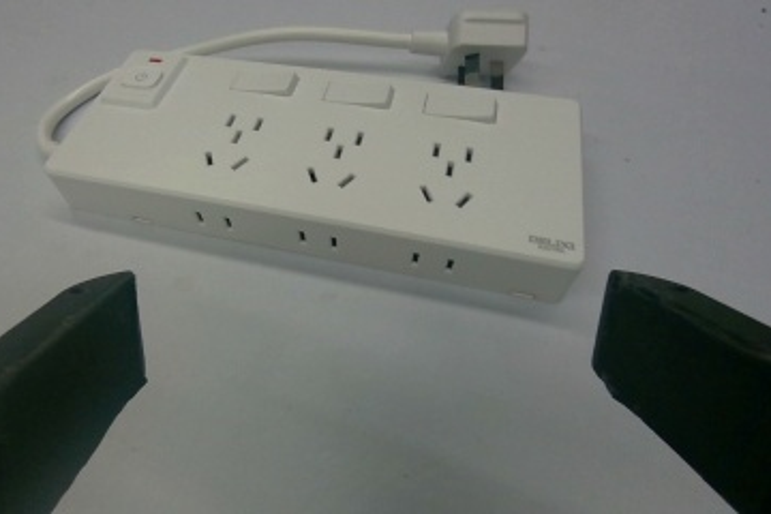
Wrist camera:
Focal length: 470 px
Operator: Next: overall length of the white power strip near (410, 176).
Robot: 210 mm
